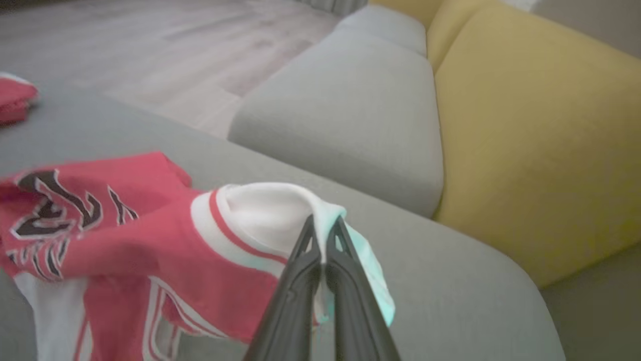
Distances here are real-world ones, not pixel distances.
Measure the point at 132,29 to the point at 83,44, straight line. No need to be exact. Around 17 inches.
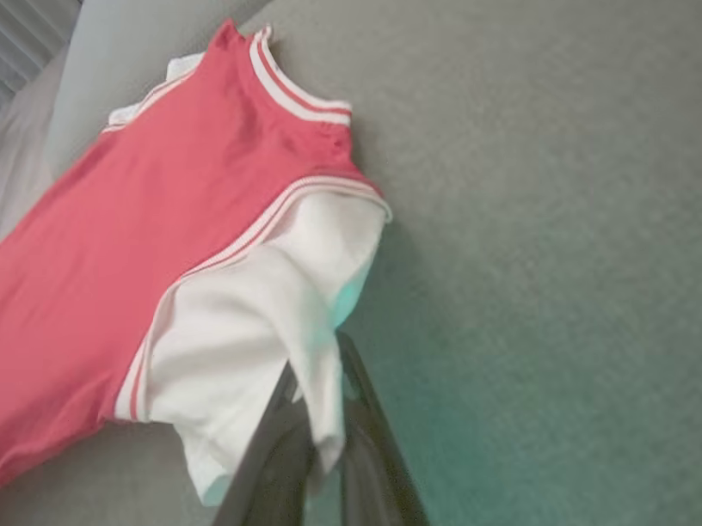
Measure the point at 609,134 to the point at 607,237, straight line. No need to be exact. Around 2 inches.
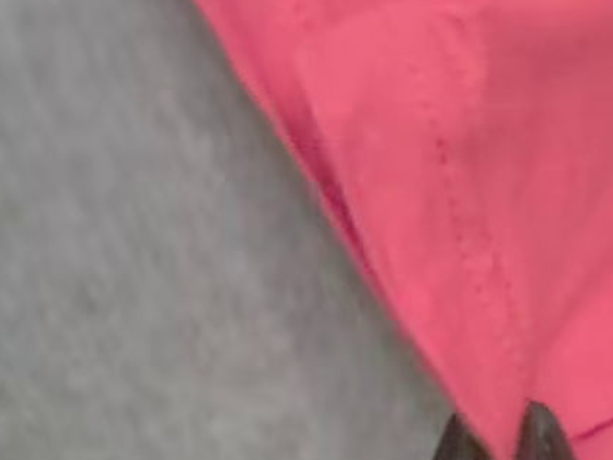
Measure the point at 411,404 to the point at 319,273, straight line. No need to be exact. Around 1 inch.
